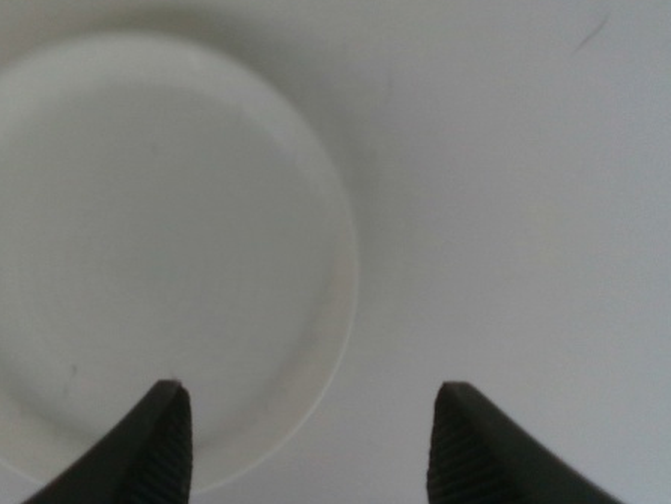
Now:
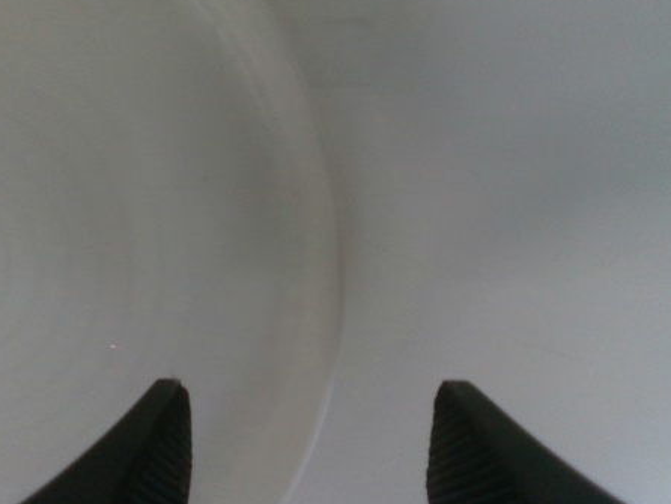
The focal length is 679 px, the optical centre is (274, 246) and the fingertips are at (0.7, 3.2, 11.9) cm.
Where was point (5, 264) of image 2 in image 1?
[168, 265]
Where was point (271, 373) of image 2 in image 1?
[313, 344]
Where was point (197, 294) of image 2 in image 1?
[275, 293]
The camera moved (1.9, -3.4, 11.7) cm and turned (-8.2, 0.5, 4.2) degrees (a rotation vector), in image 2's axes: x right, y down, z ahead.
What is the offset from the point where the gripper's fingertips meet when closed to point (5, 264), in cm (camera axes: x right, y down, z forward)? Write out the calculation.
Match in image 1: (168, 265)
Lens distortion: small
Without the rotation = (168, 265) rotated by (8.2, -0.5, -4.2) degrees = (159, 176)
Disparity in x = 159 - 5 = 154 px
Pixels from centre = 159 - 274 = -115 px
Depth = (focal length * move right - pixels from centre * move ahead) / disparity = (679 * 1.9 - (-115) * 11.7) / 154 = (1290.1 - (-1345.5)) / 154 = 2635.6 / 154 = 17.1 cm
Right of the camera = (x - centre x) * depth / focal length = (5 - 274) * 17.1 / 679 = -6.8 cm
Down from the camera = (y - centre y) * depth / focal length = (264 - 246) * 17.1 / 679 = 0.5 cm
From the fingertips = (right, down, depth) - fingertips = (-6.8, 0.5, 17.1) - (0.7, 3.2, 11.9) = (-7.5, -2.7, 5.2) cm
Between the fingers? no
